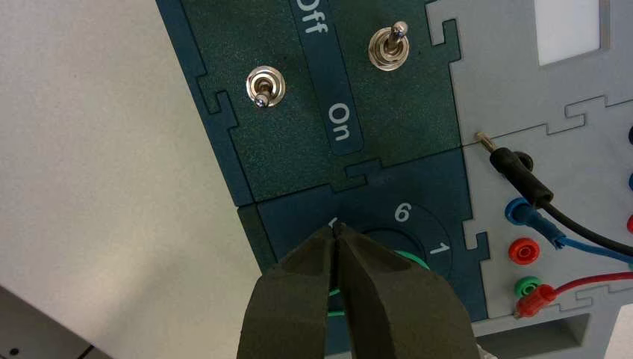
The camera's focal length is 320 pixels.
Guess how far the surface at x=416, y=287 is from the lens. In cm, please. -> Around 8 cm.
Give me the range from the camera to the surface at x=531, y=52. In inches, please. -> Around 5 in.
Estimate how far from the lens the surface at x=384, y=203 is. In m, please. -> Around 0.15 m.
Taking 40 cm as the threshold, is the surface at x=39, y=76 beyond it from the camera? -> No.
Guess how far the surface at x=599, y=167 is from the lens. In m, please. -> Around 0.14 m.
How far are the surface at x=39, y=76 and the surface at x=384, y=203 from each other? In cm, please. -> Around 25 cm.
